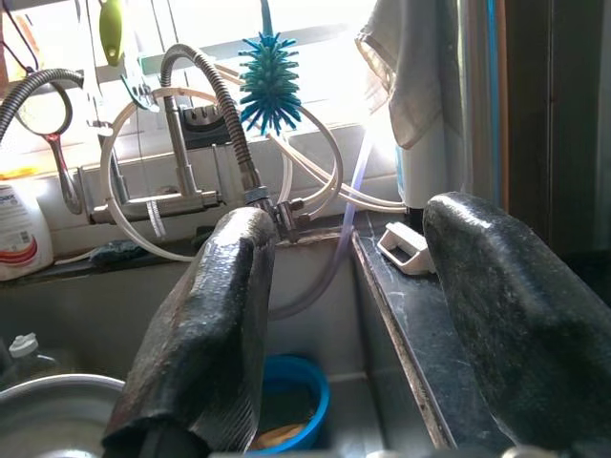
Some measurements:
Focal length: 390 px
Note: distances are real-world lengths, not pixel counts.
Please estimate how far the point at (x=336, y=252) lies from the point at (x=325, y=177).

~0.100 meters

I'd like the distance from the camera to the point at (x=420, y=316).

~0.265 meters

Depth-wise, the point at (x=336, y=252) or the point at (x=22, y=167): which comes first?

The point at (x=336, y=252)

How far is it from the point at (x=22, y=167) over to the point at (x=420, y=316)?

~0.610 meters

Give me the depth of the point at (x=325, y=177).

~0.456 meters

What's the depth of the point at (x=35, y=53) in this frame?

~0.525 meters

